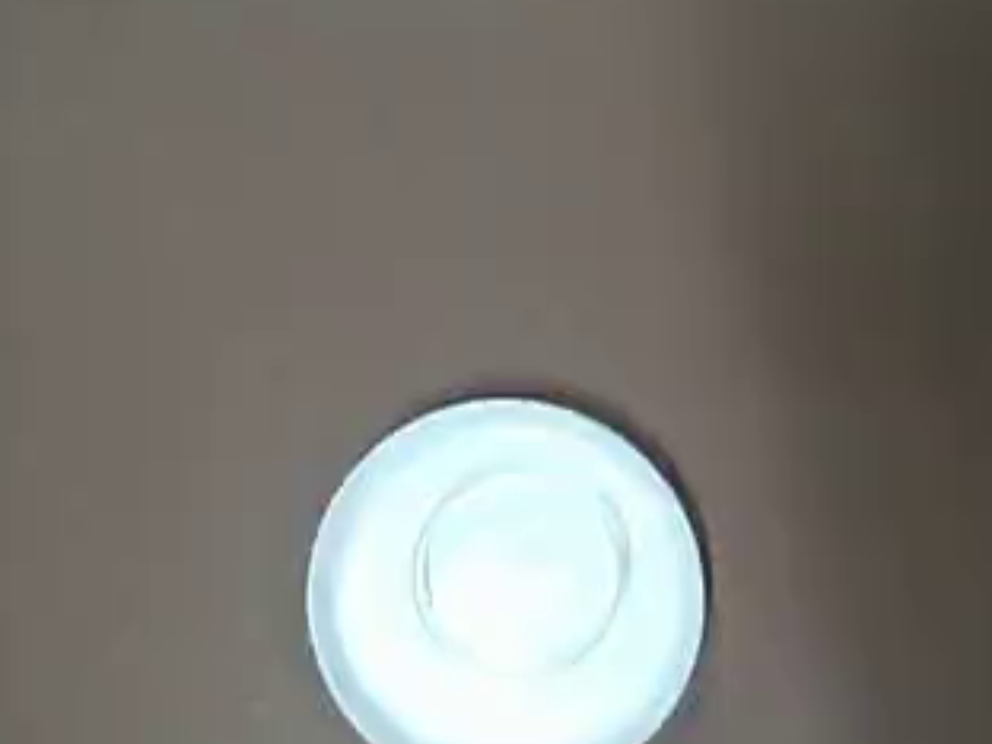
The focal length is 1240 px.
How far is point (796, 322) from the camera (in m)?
0.581
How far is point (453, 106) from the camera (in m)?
0.588
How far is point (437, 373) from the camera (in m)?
0.590
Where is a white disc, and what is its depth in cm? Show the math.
Pixel: (510, 561)
Edge pixels: (310, 599), (704, 599)
Size in the image = 704 - 310 = 394 px
Actual size ~ 18.6 cm
Depth = focal length * actual size / size in the image = 1240 * 18.6 / 394 = 58.5 cm
